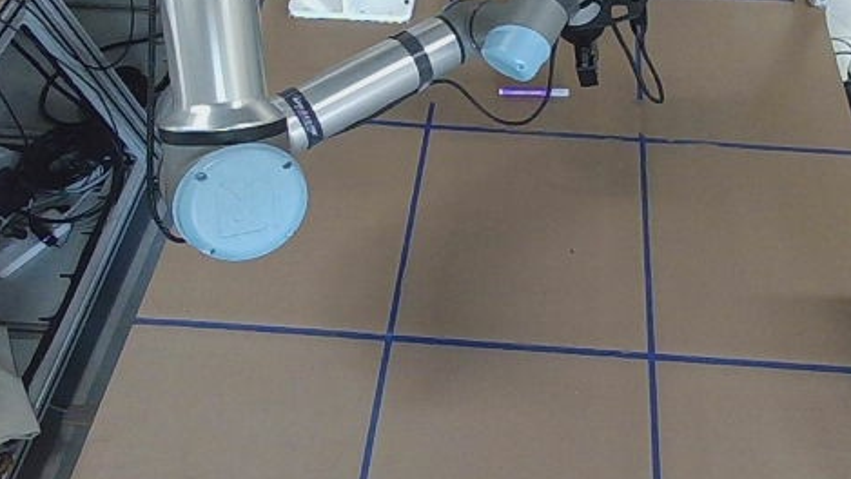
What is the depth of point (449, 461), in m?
0.925
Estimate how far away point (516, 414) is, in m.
0.958
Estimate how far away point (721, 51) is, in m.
1.362
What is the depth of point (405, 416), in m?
0.957
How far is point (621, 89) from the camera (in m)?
1.308
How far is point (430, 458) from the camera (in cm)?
92.7
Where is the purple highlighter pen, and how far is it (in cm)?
(521, 93), 129.2 cm
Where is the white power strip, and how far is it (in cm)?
(0, 262), 186.8 cm
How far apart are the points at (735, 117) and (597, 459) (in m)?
0.671
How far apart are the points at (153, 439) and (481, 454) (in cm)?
46.1
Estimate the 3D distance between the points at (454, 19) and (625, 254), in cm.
48.1
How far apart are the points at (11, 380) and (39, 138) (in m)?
0.770
